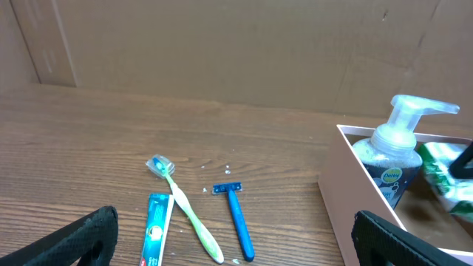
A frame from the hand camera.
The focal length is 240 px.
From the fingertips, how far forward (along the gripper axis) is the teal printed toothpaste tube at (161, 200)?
164 millimeters

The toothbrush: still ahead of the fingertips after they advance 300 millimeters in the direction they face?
no

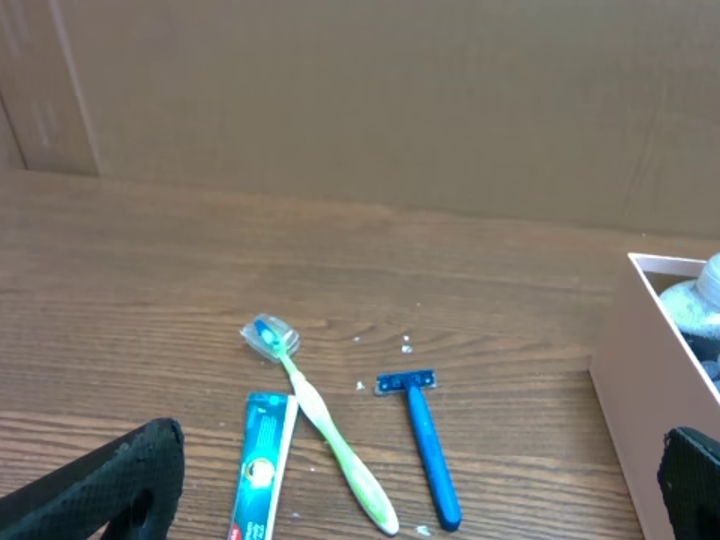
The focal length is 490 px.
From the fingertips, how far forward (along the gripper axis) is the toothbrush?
220 millimeters

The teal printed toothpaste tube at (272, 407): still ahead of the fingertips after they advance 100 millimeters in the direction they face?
yes

